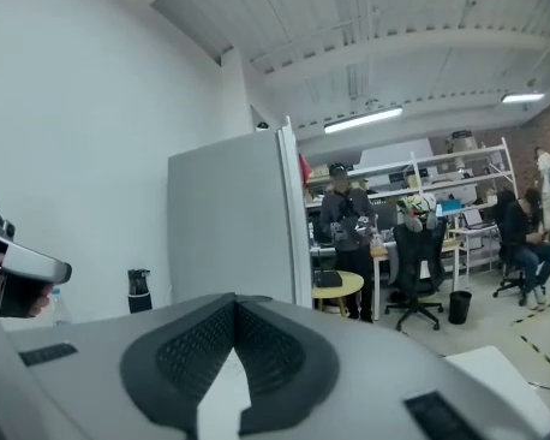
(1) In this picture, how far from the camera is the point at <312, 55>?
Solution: ~163.0cm
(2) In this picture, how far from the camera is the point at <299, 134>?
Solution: ~334.7cm
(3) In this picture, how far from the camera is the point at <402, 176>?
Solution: ~318.4cm
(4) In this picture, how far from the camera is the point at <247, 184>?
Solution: ~62.2cm
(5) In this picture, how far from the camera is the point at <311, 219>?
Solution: ~311.7cm
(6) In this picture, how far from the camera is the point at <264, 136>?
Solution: ~61.3cm
